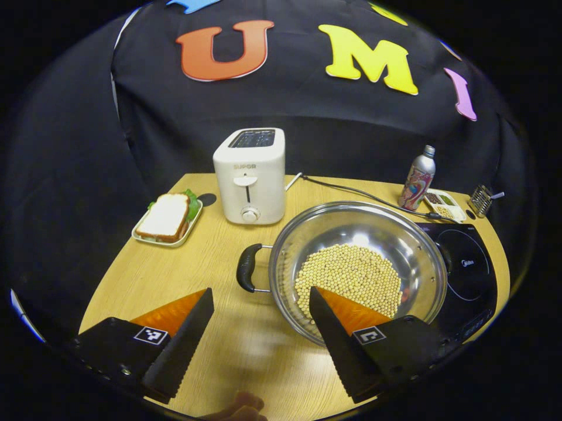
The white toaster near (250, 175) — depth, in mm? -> It's 276mm away.
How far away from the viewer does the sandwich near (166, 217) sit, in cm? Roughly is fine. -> The sandwich near (166, 217) sits about 31cm away.
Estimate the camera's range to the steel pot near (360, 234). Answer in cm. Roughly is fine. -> That's 30cm.
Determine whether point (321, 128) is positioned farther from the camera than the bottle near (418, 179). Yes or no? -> yes
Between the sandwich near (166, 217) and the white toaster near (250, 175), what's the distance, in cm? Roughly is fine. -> 19cm or so.
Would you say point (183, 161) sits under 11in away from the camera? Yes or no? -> no
